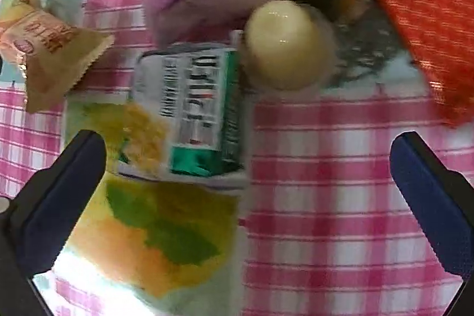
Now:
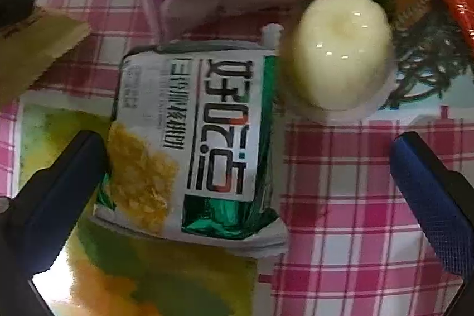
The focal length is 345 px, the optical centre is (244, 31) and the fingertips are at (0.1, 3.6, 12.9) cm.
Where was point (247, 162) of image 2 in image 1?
[215, 123]
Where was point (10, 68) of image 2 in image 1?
[57, 75]
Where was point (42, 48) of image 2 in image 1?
[79, 59]
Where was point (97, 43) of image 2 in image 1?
[122, 53]
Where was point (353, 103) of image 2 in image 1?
[301, 83]
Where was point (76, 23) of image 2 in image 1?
[101, 39]
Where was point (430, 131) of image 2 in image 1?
[368, 104]
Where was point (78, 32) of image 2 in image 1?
[103, 46]
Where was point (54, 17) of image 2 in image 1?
[84, 35]
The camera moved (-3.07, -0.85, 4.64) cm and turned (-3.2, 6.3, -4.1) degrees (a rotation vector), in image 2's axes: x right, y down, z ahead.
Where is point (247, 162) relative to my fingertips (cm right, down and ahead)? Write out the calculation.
In image 1: (215, 123)
Lens distortion: small
With the camera's turn undone = (215, 123) rotated by (3.2, -6.3, 4.1) degrees = (171, 100)
Parallax in x = 171 - 247 = -76 px
Pixels from centre = 171 - 244 = -73 px
Depth = (focal length × move right - pixels from centre × move ahead) / parallax = (345 × (-3.07) - (-73) × 4.64) / (-76) = (-1059.15 - (-338.72)) / (-76) = -720.43 / (-76) = 9.5 cm
Right of the camera ≈ 0.1 cm
Down from the camera ≈ 3.8 cm
Offset = (right, down, depth) - fingertips = (0.1, 3.8, 9.5) - (0.1, 3.6, 12.9) = (0.0, 0.2, -3.4) cm
Between the fingers? maybe
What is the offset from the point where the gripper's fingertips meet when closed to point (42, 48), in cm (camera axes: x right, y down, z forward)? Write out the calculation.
In image 1: (79, 59)
Lens distortion: significant, but it mostly cancels in the depth
With the camera's turn undone = (79, 59) rotated by (3.2, -6.3, 4.1) degrees = (29, 27)
Parallax in y = 27 - 48 = -21 px
Pixels from centre = 27 - 31 = -4 px
Depth = (focal length × move down - pixels from centre × move ahead) / parallax = (345 × (-0.85) - (-4) × 4.64) / (-21) = (-293.25 - (-18.56)) / (-21) = -274.69 / (-21) = 13.1 cm
Right of the camera ≈ -8.8 cm
Down from the camera ≈ 0.7 cm
Offset = (right, down, depth) - fingertips = (-8.8, 0.7, 13.1) - (0.1, 3.6, 12.9) = (-8.9, -2.9, 0.2) cm
Between the fingers? no
